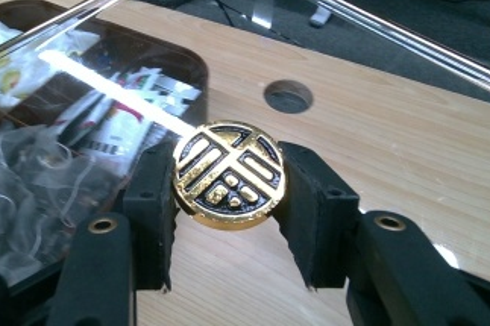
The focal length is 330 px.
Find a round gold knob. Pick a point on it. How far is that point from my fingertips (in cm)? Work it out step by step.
Where the fingertips would meet: at (222, 163), depth ≈ 11.2 cm
Round gold knob: at (229, 178), depth ≈ 8.9 cm
Forward = object depth − fingertip depth = 8.9 − 11.2 = -2.3 cm
Right of the fingertips ≈ 0.0 cm
Down from the fingertips ≈ 0.3 cm
Distance = √(forward² + right² + down²) = √((-2.3)² + 0.0² + 0.3²) = 2.3 cm
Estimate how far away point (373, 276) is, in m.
0.06
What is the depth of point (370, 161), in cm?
28.3
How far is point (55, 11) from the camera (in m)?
0.33
